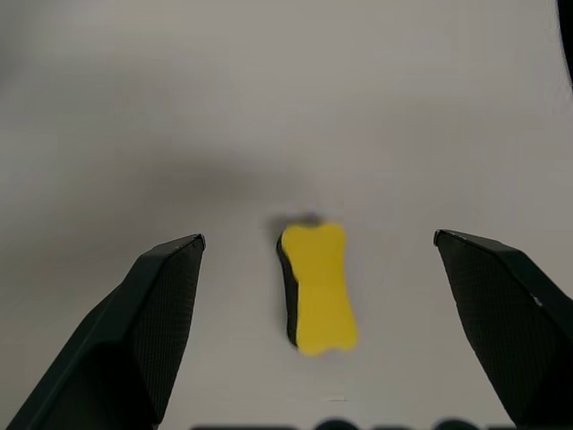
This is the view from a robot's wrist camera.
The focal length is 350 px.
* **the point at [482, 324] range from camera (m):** 0.079
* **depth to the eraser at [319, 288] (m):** 0.188
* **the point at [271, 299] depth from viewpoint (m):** 0.192
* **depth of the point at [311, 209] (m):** 0.212
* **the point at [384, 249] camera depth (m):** 0.213
